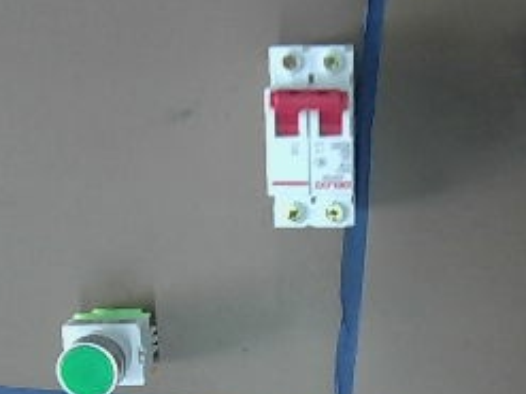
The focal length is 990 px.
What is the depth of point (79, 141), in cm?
46.3
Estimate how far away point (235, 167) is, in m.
0.465
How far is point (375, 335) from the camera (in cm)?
48.6
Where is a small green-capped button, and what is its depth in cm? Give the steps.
Location: (99, 356)
Endpoints: (57, 364), (117, 379)
Apparent span = √((117 - 57)² + (379 - 364)²) = 62 px
Real span ≈ 2.7 cm
Distance from the camera = focal length × real span / apparent span = 990 × 2.7 / 62 = 43.1 cm
